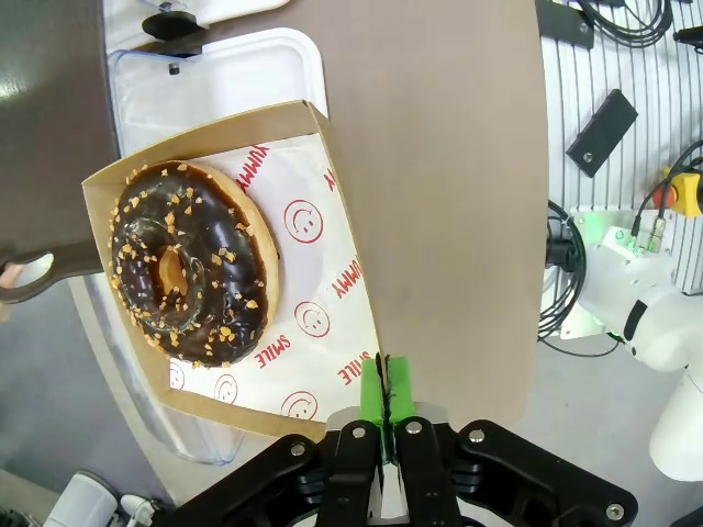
depth reading for point <571, 417> ... 1517 millimeters
measured depth of point <108, 464> ... 2091 millimeters
Euclidean distance point <672, 90> to point <592, 188> ... 263 millimeters
range to point <672, 90> ... 484 millimeters
less depth (point <105, 411> vs point <506, 179>) ... point <506, 179>
